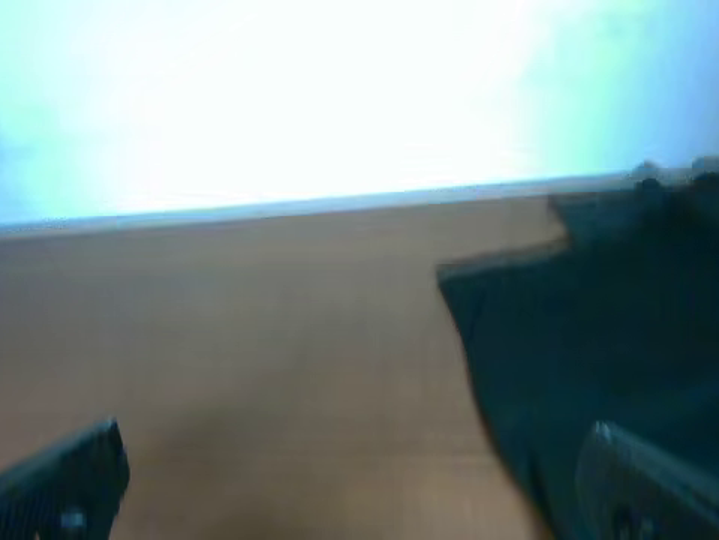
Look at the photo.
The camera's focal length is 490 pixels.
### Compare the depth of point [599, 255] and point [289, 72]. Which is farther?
point [289, 72]

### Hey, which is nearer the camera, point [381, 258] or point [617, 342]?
point [617, 342]

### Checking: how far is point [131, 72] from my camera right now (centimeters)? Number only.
63.2

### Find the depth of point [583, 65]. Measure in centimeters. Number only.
58.5

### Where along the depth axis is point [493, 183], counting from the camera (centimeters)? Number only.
67.9

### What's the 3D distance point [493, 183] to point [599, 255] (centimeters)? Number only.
21.5

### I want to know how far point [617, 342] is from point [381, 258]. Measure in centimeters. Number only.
26.2

